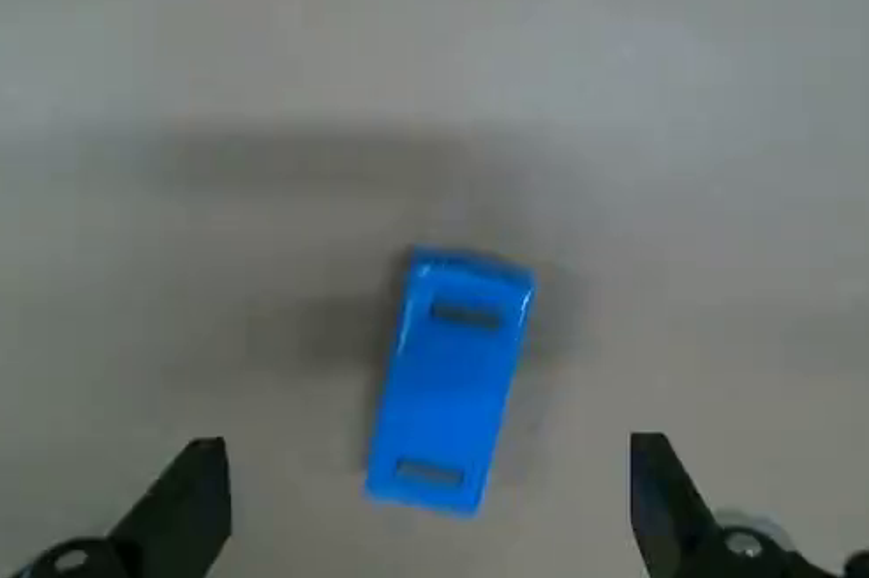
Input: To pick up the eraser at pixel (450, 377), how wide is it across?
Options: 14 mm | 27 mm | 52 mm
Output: 52 mm
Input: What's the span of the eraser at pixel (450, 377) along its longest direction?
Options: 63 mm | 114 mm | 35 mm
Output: 114 mm
